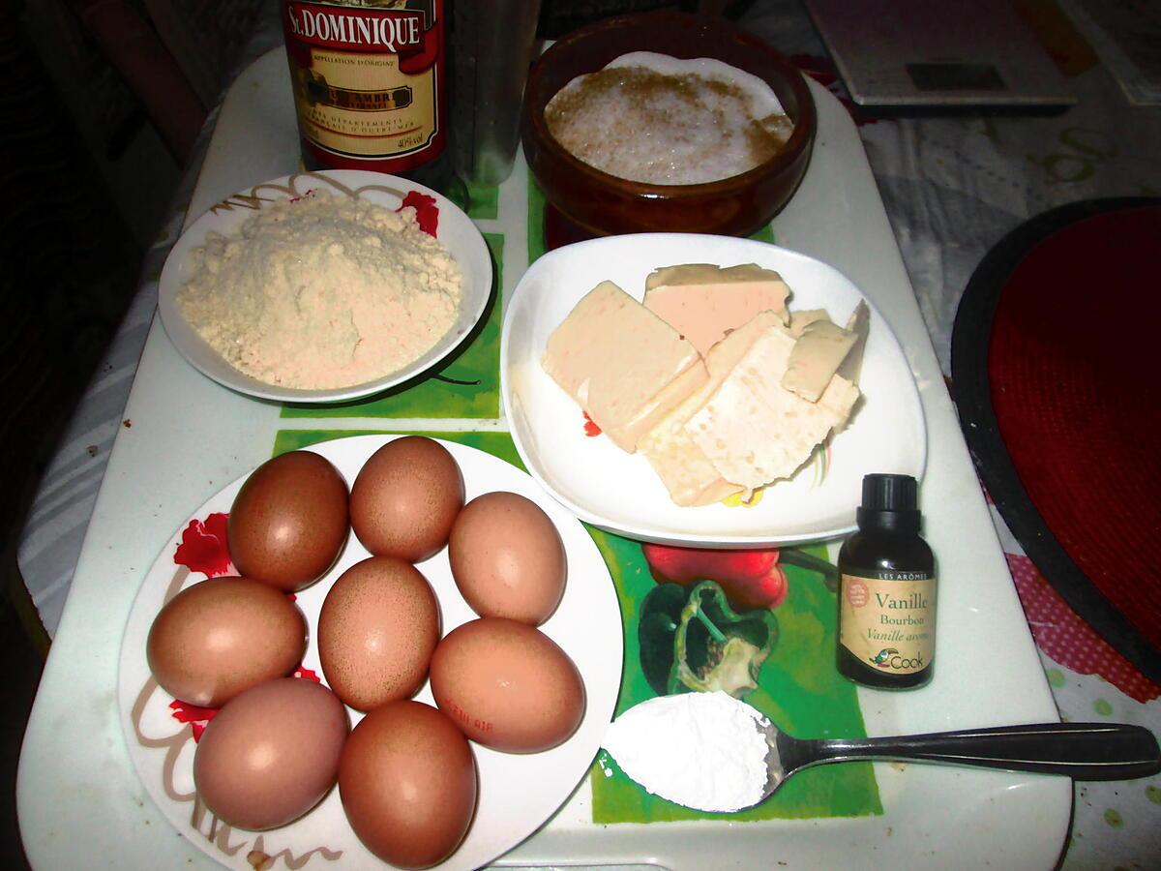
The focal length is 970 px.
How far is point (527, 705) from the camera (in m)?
0.36
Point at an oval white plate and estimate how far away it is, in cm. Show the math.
Position in the image: (633, 477)
Edge pixels: (500, 355), (925, 453)
Size in the image = √((925 - 500)² + (453 - 355)²) = 436 px
Actual size ≈ 21.2 cm
Depth = focal length × actual size / size in the image = 970 × 21.2 / 436 = 47.2 cm
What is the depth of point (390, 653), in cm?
37.6
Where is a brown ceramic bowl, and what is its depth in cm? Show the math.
Position in the image: (666, 199)
Edge pixels: (521, 118), (812, 146)
Size in the image = √((812 - 521)² + (146 - 118)²) = 292 px
Actual size ≈ 15.1 cm
Depth = focal length × actual size / size in the image = 970 × 15.1 / 292 = 50.2 cm
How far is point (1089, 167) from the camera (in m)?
0.69
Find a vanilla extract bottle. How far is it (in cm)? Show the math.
Position in the image: (886, 590)
Edge pixels: (886, 687), (888, 476)
Size in the image = √((888 - 886)² + (687 - 476)²) = 211 px
Actual size ≈ 8.8 cm
Depth = focal length × actual size / size in the image = 970 × 8.8 / 211 = 40.5 cm
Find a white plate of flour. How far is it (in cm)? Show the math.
Position in the image: (325, 302)
Edge pixels: (158, 307), (490, 272)
Size in the image = √((490 - 158)² + (307 - 272)²) = 334 px
Actual size ≈ 16.6 cm
Depth = focal length × actual size / size in the image = 970 × 16.6 / 334 = 48.2 cm
